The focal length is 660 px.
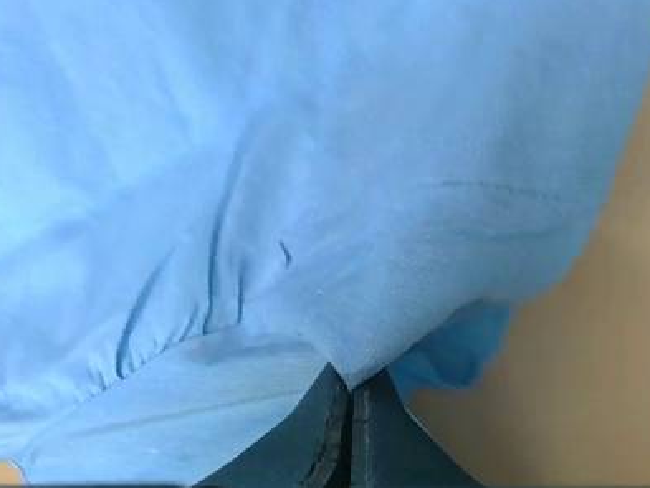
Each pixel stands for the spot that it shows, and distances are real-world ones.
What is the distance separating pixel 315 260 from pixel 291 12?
0.252 feet

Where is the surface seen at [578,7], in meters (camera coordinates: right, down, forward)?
(0.069, -0.065, 0.177)

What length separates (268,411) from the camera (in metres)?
0.229

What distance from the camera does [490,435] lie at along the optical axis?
23.2 cm

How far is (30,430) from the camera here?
286mm

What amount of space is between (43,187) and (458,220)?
0.534 feet

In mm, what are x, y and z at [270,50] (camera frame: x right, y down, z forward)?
(-17, -60, 211)

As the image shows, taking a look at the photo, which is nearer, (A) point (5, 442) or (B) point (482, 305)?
(B) point (482, 305)

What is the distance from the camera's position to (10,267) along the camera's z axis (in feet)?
0.915

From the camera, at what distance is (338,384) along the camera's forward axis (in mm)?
122

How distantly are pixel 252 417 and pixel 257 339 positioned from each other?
0.094ft

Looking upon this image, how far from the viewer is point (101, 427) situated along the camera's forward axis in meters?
0.266

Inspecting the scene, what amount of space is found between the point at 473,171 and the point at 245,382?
109 mm

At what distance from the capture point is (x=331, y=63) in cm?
20.6

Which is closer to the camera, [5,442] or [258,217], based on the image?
[258,217]

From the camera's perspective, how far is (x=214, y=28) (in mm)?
216

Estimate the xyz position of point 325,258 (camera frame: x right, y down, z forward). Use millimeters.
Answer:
(0, 5, 212)

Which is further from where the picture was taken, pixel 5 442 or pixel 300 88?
pixel 5 442

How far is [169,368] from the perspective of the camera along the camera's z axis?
249 mm

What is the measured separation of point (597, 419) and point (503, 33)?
13.1 centimetres

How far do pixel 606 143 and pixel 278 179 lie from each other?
0.103m
